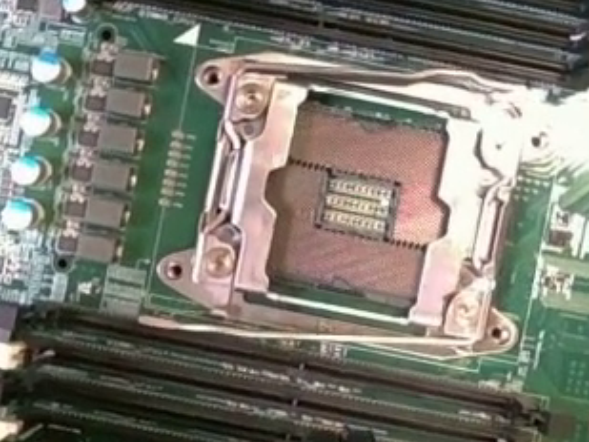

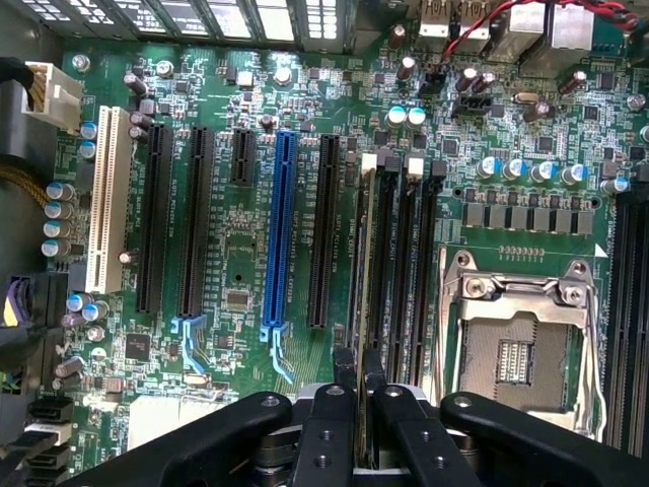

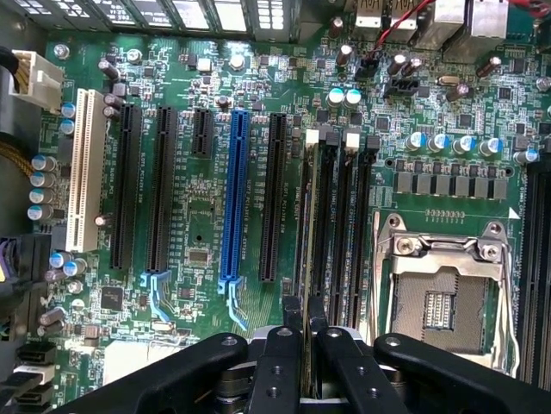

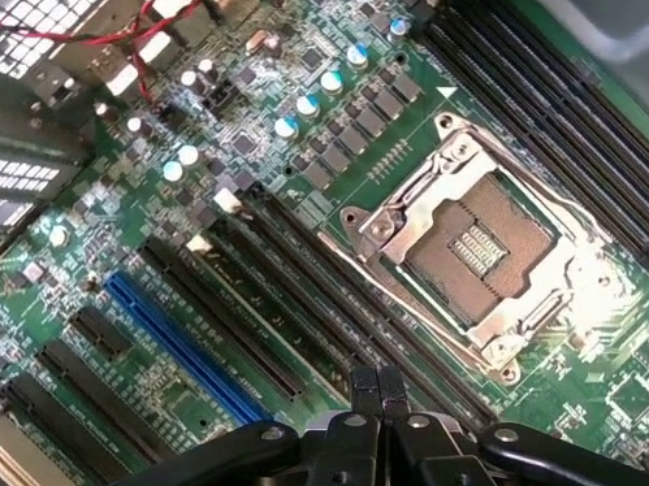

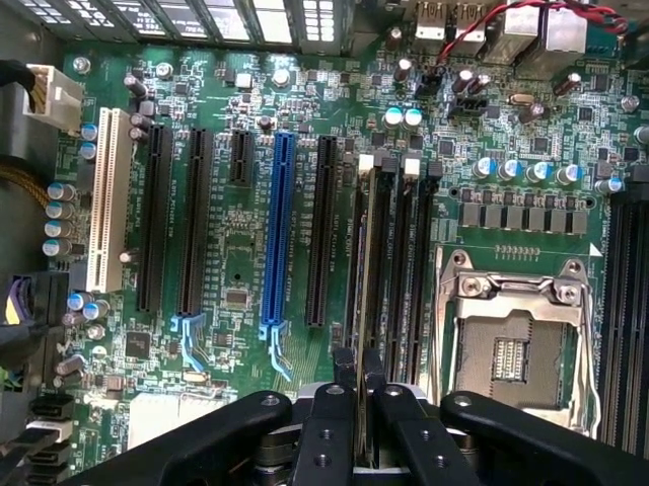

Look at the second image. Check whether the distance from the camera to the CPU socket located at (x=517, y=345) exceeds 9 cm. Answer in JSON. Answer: {"value": true}
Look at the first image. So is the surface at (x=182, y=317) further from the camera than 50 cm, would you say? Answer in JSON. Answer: {"value": false}
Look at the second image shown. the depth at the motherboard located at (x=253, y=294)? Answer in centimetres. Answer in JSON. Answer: {"value_cm": 19.3}
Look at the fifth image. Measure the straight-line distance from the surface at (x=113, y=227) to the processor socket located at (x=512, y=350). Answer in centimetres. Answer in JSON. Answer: {"value_cm": 19.7}
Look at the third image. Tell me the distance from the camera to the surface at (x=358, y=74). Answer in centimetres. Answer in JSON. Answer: {"value_cm": 18.3}
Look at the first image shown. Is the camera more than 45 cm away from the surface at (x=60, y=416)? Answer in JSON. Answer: {"value": false}
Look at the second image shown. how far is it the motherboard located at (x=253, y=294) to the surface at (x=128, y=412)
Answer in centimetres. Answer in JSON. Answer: {"value_cm": 8.5}
